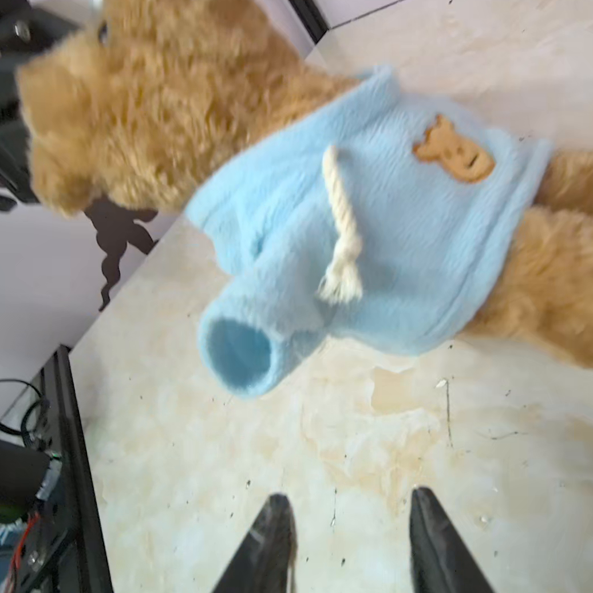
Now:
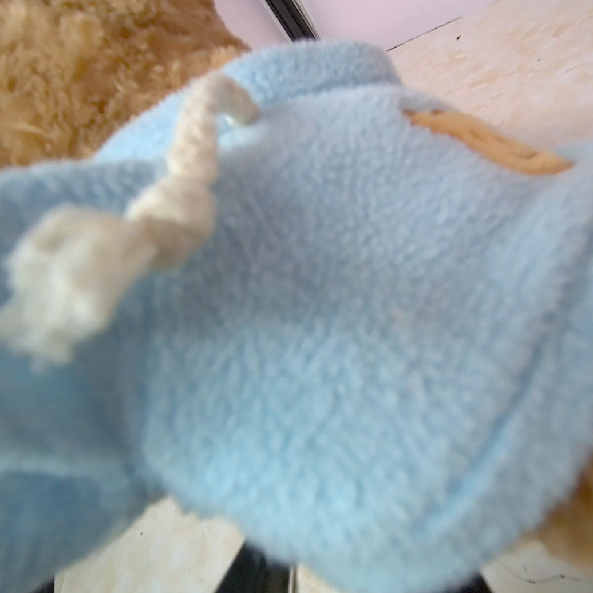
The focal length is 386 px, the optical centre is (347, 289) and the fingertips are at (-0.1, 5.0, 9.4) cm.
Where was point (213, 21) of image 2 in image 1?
[273, 38]
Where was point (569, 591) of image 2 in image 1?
[521, 441]
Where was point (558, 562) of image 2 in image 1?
[513, 424]
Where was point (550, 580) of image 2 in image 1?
[507, 436]
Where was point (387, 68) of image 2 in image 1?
[398, 95]
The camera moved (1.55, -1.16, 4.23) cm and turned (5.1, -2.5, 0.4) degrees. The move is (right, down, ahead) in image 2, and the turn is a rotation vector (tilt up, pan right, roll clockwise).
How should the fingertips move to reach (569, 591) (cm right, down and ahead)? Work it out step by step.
Same point in image 1: (521, 441)
Lens distortion: small
With the camera's turn undone = (521, 441) rotated by (-5.1, 2.5, -0.4) degrees = (551, 485)
Parallax in y = 485 - 591 = -106 px
Pixels from centre = 485 - 289 = 196 px
Depth = (focal length * move down - pixels from centre * move ahead) / parallax = (386 * (-1.16) - 196 * 4.23) / (-106) = (-447.76 - 829.08) / (-106) = -1276.84 / (-106) = 12.0 cm
Right of the camera ~ 6.9 cm
Down from the camera ~ 8.8 cm
From the fingertips = (right, down, depth) - fingertips = (6.9, 8.8, 12.0) - (-0.1, 5.0, 9.4) = (7.0, 3.8, 2.6) cm
Would closing now pinch that exact spot? no
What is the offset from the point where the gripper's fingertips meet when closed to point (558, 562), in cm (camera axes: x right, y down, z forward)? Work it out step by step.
Same point in image 1: (513, 424)
Lens distortion: small
With the camera's turn undone = (513, 424) rotated by (-5.1, 2.5, -0.4) degrees = (541, 466)
Parallax in y = 466 - 562 = -96 px
Pixels from centre = 466 - 289 = 177 px
Depth = (focal length * move down - pixels from centre * move ahead) / parallax = (386 * (-1.16) - 177 * 4.23) / (-96) = (-447.76 - 748.71) / (-96) = -1196.47 / (-96) = 12.5 cm
Right of the camera ~ 6.9 cm
Down from the camera ~ 8.3 cm
From the fingertips = (right, down, depth) - fingertips = (6.9, 8.3, 12.5) - (-0.1, 5.0, 9.4) = (7.0, 3.3, 3.1) cm
Would closing now pinch that exact spot? no
